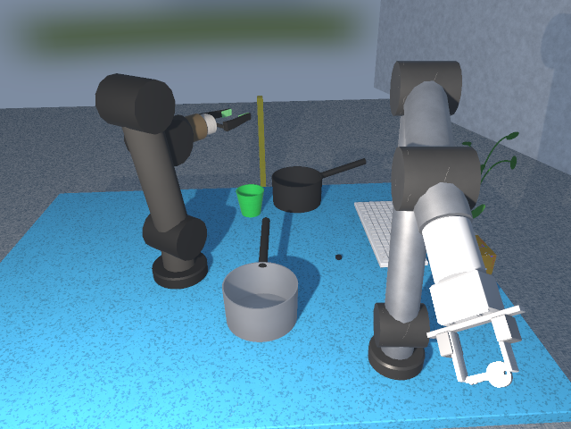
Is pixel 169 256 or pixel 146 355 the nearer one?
pixel 146 355

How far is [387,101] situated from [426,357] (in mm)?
5026

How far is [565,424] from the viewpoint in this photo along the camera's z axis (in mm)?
1690

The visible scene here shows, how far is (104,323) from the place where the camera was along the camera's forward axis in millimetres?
1046

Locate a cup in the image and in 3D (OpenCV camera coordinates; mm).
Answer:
[250, 203], at (-112, -35, 1437)

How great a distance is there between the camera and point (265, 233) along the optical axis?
1167 mm

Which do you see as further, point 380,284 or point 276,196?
point 276,196

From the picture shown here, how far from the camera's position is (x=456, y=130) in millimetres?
4594

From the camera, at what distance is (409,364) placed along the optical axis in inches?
34.89

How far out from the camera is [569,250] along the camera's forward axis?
269.4 centimetres

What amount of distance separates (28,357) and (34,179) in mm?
3160

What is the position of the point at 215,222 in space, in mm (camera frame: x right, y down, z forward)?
(-223, 27, 1445)

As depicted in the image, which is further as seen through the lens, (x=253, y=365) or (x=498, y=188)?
(x=498, y=188)

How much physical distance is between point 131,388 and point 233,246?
20.66 inches

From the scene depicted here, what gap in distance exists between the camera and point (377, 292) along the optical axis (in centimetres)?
113.3

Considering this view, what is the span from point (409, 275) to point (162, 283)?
0.631 metres

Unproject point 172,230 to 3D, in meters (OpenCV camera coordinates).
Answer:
(-0.271, 0.037, 1.089)

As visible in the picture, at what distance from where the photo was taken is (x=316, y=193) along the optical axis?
58.61 inches
